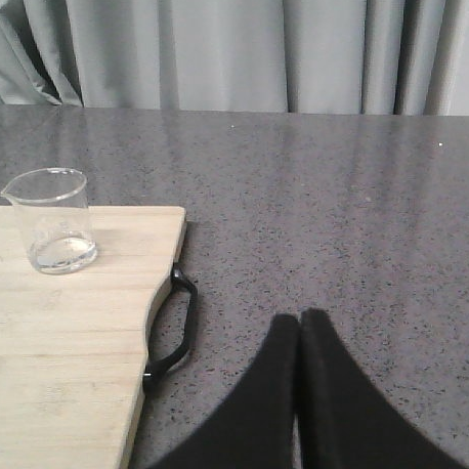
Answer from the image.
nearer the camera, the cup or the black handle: the black handle
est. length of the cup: 2.9 inches
